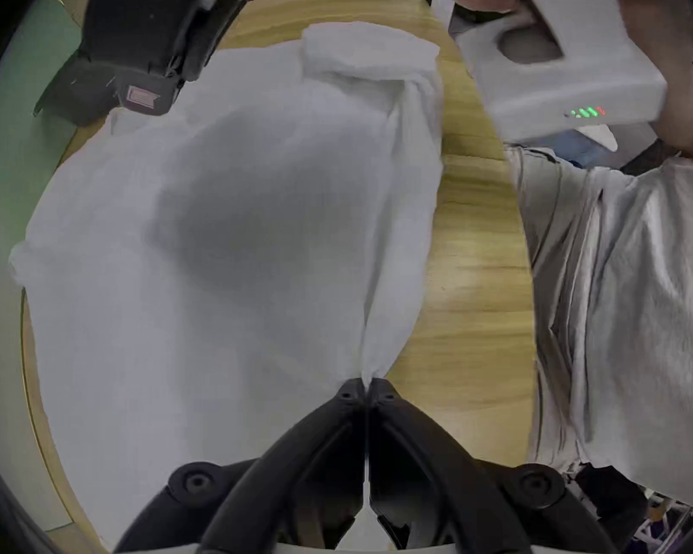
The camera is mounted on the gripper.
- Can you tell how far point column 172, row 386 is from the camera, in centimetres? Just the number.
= 12.2
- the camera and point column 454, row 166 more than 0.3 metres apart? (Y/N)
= N.
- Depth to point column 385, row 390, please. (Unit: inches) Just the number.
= 3.6
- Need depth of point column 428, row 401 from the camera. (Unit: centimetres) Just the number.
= 11.2
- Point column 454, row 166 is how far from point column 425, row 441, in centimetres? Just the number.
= 15.3
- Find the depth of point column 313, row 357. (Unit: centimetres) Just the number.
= 11.7
